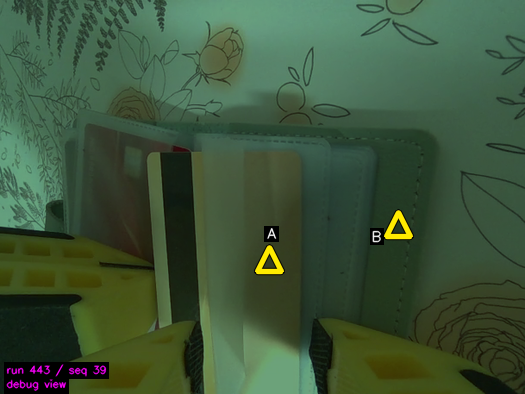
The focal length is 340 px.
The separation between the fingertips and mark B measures 5 cm.
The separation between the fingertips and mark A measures 2 cm.
